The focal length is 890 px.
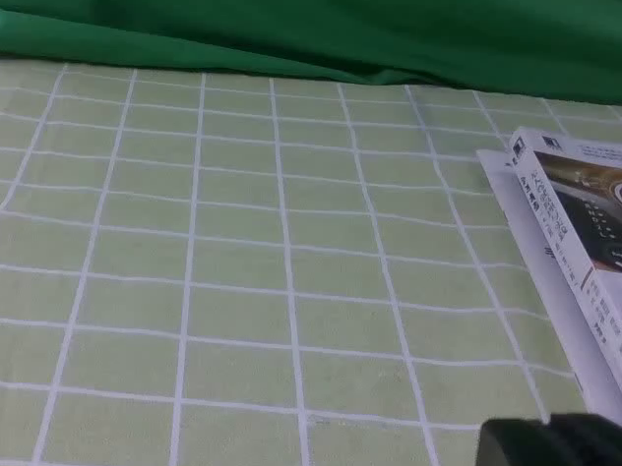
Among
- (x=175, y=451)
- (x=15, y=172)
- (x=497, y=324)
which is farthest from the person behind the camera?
(x=15, y=172)

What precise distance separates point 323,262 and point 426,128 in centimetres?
18.2

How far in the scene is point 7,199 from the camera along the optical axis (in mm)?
455

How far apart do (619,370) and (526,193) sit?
0.14 m

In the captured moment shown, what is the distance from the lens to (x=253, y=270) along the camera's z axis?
0.43m

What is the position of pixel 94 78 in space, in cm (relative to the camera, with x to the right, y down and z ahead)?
(-14.8, -10.7, 60.2)

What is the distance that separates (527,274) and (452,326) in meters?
0.06

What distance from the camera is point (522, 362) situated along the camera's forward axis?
0.39 m

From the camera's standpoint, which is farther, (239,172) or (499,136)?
(499,136)

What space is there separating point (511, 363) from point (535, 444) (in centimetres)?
28.9

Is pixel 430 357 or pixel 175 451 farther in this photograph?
pixel 430 357

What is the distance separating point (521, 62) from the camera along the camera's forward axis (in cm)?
64.2

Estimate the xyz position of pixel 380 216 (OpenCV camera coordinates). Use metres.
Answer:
(0.037, -0.009, 0.487)

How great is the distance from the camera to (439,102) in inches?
24.56

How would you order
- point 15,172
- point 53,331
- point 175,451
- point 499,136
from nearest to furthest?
1. point 175,451
2. point 53,331
3. point 15,172
4. point 499,136

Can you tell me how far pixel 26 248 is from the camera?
0.42 meters

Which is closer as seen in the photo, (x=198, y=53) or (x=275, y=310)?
(x=275, y=310)

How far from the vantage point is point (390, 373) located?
0.37m

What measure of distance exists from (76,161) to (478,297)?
0.23 m

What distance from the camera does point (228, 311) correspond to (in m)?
0.40

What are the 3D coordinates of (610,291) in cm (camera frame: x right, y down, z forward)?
(12.2, 2.4, 38.4)

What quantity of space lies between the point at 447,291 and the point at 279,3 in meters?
0.28

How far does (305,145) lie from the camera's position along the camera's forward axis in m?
0.55
